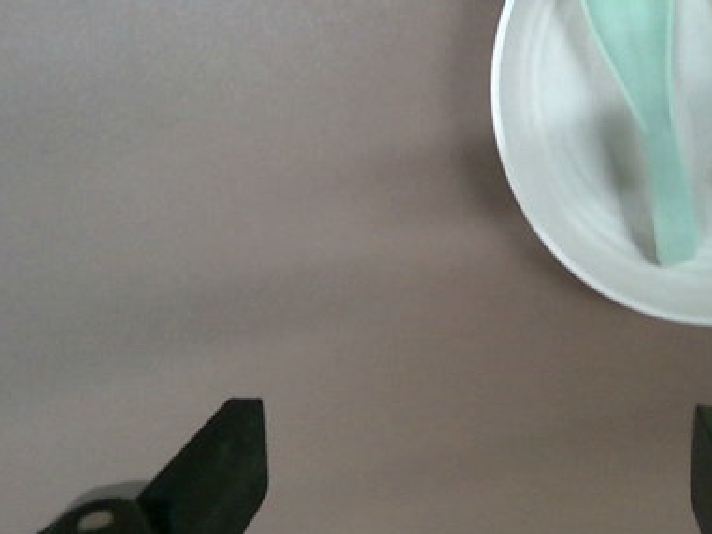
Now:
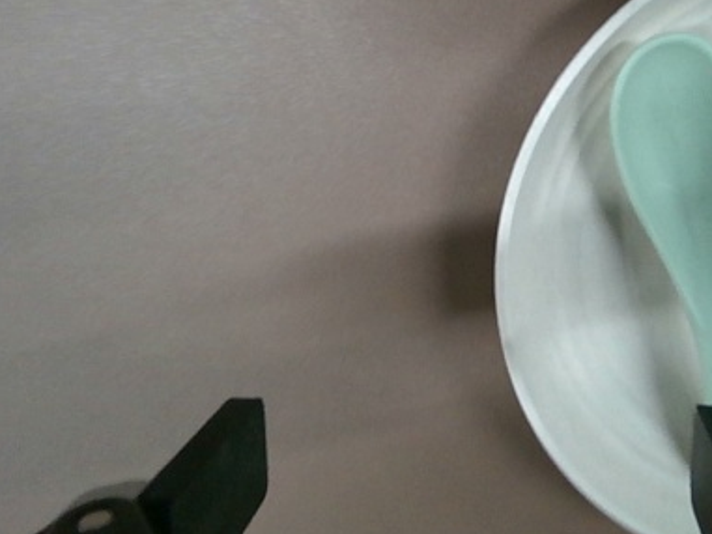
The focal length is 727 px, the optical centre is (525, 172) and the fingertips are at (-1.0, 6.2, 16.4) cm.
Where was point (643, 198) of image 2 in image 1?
[603, 37]
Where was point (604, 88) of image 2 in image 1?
out of view
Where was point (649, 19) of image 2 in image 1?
out of view
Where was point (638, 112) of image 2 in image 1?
out of view
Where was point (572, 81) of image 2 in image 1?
out of view
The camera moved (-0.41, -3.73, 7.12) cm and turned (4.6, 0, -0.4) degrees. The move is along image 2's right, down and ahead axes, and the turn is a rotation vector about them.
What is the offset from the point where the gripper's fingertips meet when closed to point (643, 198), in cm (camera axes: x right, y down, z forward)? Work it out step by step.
Match in image 1: (603, 37)
Lens distortion: small
Without the rotation = (603, 37) rotated by (-4.6, 0, 0.4) degrees = (603, 97)
Parallax in y = 97 - 198 = -101 px
Pixels from centre = 97 - 172 = -75 px
Depth = (focal length × move down - pixels from centre × move ahead) / parallax = (727 × (-3.73) - (-75) × 7.12) / (-101) = (-2711.71 - (-534)) / (-101) = -2177.71 / (-101) = 21.6 cm
Right of the camera = (x - centre x) × depth / focal length = (643 - 525) × 21.6 / 727 = 3.5 cm
Down from the camera = (y - centre y) × depth / focal length = (198 - 172) × 21.6 / 727 = 0.8 cm
From the fingertips = (right, down, depth) - fingertips = (3.5, 0.8, 21.6) - (-1.0, 6.2, 16.4) = (4.5, -5.4, 5.2) cm
Between the fingers? no
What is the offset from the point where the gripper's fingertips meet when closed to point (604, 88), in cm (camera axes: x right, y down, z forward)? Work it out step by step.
Match in image 1: out of view, so can't triangulate
Depth by eye ≈ 20.9 cm
Right of the camera = (x - centre x) × depth / focal length = (604 - 525) × 20.9 / 727 = 2.3 cm
Down from the camera = (y - centre y) × depth / focal length = (88 - 172) × 20.9 / 727 = -2.4 cm
From the fingertips = (right, down, depth) - fingertips = (2.3, -2.4, 20.9) - (-1.0, 6.2, 16.4) = (3.3, -8.6, 4.5) cm
Between the fingers? no
